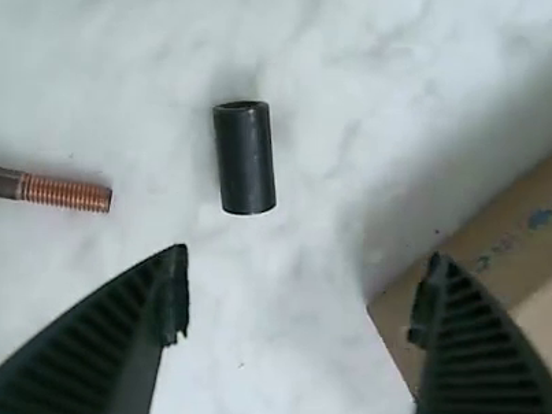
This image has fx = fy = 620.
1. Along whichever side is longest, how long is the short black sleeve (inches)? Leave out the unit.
1.4
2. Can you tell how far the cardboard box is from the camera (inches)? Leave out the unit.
7.3
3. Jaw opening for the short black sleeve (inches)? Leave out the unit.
0.7
